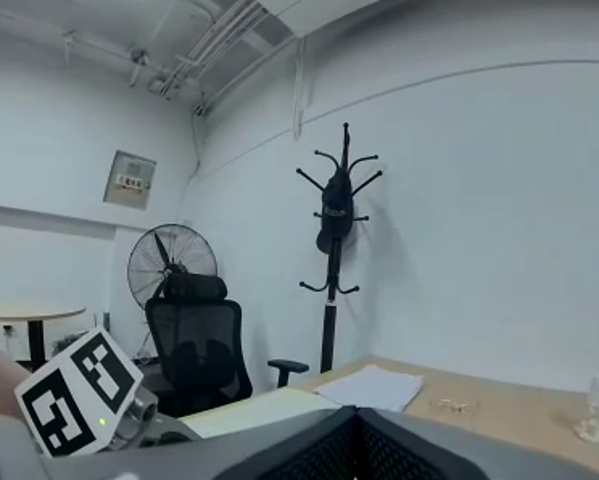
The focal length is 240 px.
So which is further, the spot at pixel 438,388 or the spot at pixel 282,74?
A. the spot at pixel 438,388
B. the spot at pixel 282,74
B
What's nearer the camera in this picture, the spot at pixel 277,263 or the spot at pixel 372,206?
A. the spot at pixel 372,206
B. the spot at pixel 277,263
A
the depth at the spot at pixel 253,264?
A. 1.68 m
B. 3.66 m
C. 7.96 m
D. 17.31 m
A
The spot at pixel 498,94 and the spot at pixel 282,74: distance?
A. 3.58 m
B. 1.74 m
B
